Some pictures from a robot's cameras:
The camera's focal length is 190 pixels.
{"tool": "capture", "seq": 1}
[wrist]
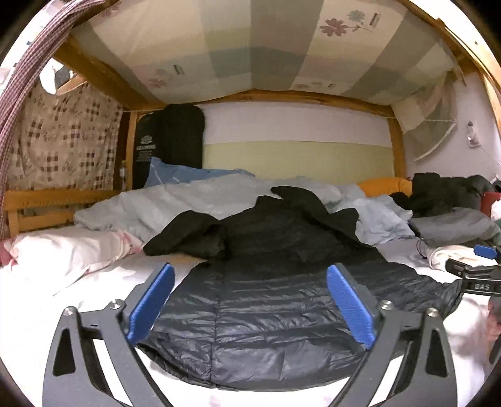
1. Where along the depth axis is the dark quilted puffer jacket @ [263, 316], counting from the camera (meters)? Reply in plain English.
Somewhere near 0.254 metres.
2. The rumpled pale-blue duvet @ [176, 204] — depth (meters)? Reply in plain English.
It's roughly 0.764 metres from the lens.
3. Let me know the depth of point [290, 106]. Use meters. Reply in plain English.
The depth is 1.163 metres.
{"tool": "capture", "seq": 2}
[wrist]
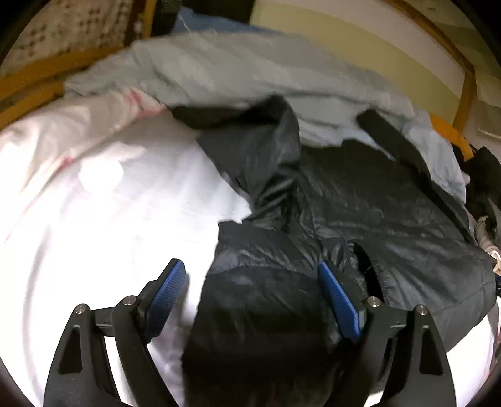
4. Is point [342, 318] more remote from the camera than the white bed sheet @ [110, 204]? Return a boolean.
false
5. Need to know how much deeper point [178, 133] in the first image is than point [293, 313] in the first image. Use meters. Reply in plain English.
My estimate is 0.849 metres.
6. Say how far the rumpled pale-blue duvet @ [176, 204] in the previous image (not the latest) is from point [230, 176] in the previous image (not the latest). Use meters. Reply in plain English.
0.314 metres
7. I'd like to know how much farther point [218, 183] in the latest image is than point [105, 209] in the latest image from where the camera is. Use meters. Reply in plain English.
Something like 0.064 metres.
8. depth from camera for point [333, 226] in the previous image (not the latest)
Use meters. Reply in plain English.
0.603 metres, roughly.
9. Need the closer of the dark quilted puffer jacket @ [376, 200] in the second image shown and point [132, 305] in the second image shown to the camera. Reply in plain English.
That would be point [132, 305] in the second image shown.
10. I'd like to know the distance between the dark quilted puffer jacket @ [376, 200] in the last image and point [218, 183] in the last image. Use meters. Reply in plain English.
Best guess: 0.217 metres.
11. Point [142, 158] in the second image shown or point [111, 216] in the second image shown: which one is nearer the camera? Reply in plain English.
Point [111, 216] in the second image shown is in front.
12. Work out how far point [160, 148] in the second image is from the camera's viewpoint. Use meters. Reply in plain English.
It's roughly 0.270 metres from the lens.
